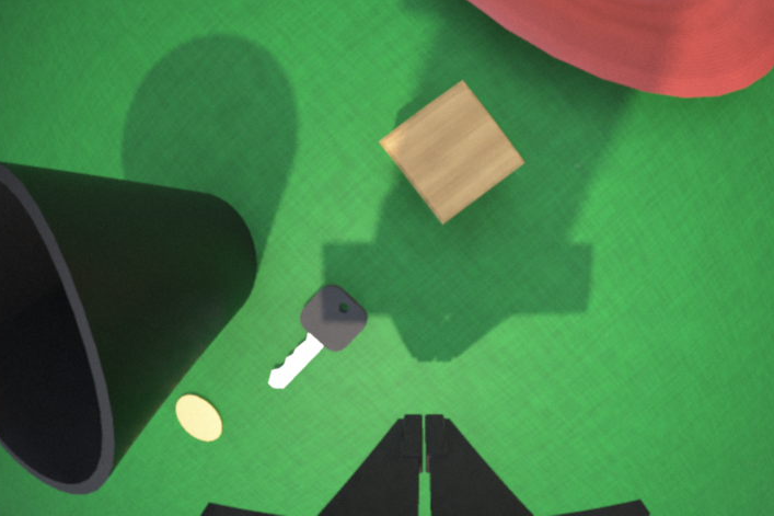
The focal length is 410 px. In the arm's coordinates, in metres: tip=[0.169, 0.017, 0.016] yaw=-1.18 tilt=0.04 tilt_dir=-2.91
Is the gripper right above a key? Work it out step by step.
Key: pixel (323, 330)
Spot straight below the gripper: (423, 380)
Offset right in the picture ≈ -0.037 m
Offset up in the picture ≈ 0.022 m
Picture right, in the arm's axes = (cos(yaw), sin(yaw)) = (cos(-1.18), sin(-1.18)) = (0.381, -0.925)
Picture up, in the arm's axes = (-sin(yaw), cos(yaw)) = (0.925, 0.381)
Move = offset right × picture right + offset up × picture up = -0.037 × (0.381, -0.925) + 0.022 × (0.925, 0.381) = (0.006, 0.043) m
New position = tip + move = (0.169, 0.017) + (0.006, 0.043) = (0.175, 0.060) m
Distance to move = √(0.006² + 0.043²) = 0.043 m
Lined up (within 0.02 m)? 0.043 ≥ 0.02, so no
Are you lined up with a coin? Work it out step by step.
Coin: pixel (199, 416)
Spot straight below the gripper: (423, 380)
Offset right in the picture ≈ -0.104 m
Offset up in the picture ≈ -0.025 m
Picture right, in the arm's axes = (cos(yaw), sin(yaw)) = (cos(-1.18), sin(-1.18)) = (0.381, -0.925)
Picture up, in the arm's axes = (-sin(yaw), cos(yaw)) = (0.925, 0.381)
Move = offset right × picture right + offset up × picture up = -0.104 × (0.381, -0.925) + (-0.025) × (0.925, 0.381) = (-0.063, 0.087) m
New position = tip + move = (0.169, 0.017) + (-0.063, 0.087) = (0.106, 0.104) m
Distance to move = √((-0.063)² + 0.087²) = 0.107 m
Lined up (within 0.02 m)? 0.107 ≥ 0.02, so no
